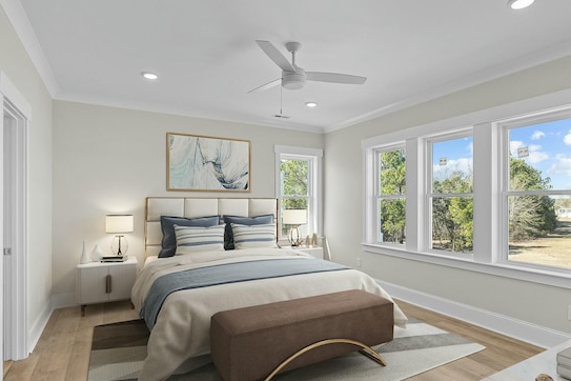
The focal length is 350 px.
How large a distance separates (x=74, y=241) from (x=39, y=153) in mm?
1276

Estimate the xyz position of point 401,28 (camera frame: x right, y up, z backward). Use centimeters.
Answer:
(88, 122, -268)

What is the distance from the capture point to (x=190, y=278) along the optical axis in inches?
117

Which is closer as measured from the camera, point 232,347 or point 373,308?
point 232,347

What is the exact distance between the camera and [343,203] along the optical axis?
5.57 metres

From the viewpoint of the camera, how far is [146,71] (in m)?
3.62

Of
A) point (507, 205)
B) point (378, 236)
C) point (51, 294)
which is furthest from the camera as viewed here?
point (378, 236)

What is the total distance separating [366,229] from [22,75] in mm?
4185

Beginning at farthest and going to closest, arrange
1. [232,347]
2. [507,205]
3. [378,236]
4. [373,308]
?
1. [378,236]
2. [507,205]
3. [373,308]
4. [232,347]

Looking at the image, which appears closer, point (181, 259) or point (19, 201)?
point (19, 201)

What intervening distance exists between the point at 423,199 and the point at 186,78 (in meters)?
3.06

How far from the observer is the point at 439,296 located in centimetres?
393

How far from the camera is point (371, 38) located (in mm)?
2836

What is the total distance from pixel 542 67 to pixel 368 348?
281 cm

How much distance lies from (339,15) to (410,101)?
2.13 m

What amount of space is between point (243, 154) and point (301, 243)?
169 centimetres

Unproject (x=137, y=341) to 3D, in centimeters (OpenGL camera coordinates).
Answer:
(-134, -137, -324)

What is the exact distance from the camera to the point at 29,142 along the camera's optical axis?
3.09 m

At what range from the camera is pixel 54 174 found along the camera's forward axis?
4.28 m

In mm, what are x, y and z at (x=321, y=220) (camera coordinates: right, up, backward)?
(616, -514, -6014)

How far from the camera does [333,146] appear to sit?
19.1 ft

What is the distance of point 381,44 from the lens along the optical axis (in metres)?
2.94

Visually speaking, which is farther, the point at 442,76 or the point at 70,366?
the point at 442,76
